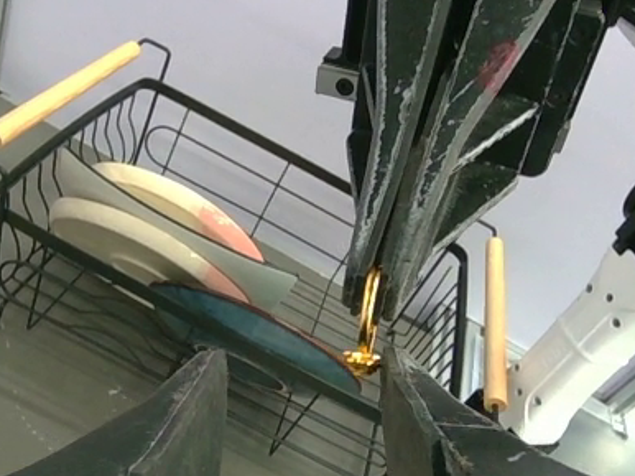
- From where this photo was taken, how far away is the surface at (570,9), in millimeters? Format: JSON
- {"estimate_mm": 165}
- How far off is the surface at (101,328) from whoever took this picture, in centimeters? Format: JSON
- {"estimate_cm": 63.8}
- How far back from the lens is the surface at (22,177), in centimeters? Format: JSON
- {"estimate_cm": 54.4}
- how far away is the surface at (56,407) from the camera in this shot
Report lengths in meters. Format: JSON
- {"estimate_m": 0.553}
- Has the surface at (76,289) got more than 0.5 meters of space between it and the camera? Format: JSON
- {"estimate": true}
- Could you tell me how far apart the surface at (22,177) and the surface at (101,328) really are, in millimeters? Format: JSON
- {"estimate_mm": 175}
